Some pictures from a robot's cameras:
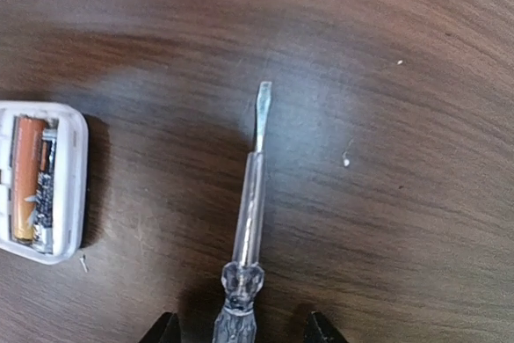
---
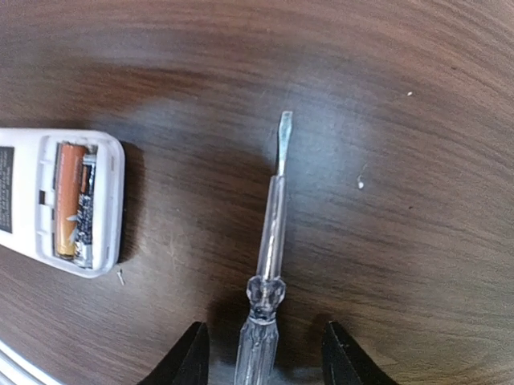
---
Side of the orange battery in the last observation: left.
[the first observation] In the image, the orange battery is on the left.
